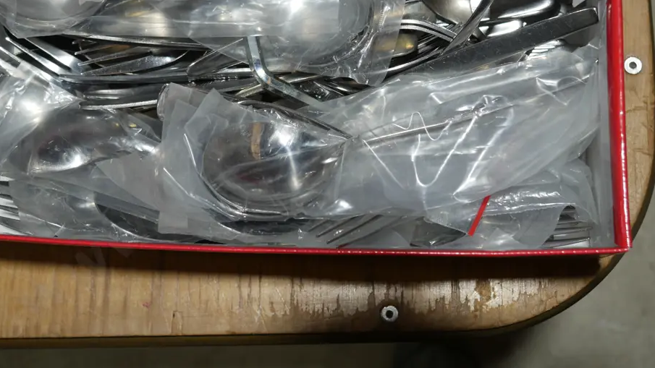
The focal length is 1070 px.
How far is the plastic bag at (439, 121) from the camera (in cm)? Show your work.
Endpoints: (316, 117), (598, 67)
Actual size ≈ 17.6 cm
Apparent size = √((598 − 316)² + (117 − 67)²) = 286 px
Depth = focal length × actual size / apparent size = 1070 × 17.6 / 286 = 65.8 cm
